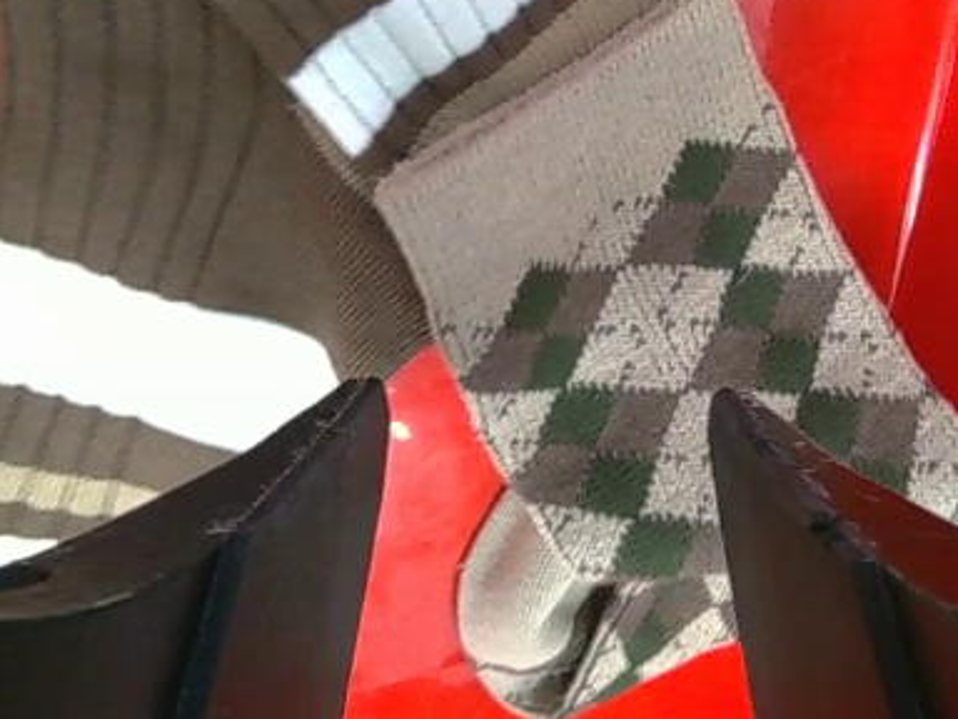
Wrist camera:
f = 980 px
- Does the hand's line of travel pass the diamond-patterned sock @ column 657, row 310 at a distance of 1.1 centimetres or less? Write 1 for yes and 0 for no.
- 0
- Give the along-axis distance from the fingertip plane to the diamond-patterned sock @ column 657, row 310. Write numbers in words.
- three centimetres
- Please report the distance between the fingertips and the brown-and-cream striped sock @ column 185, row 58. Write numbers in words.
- eight centimetres
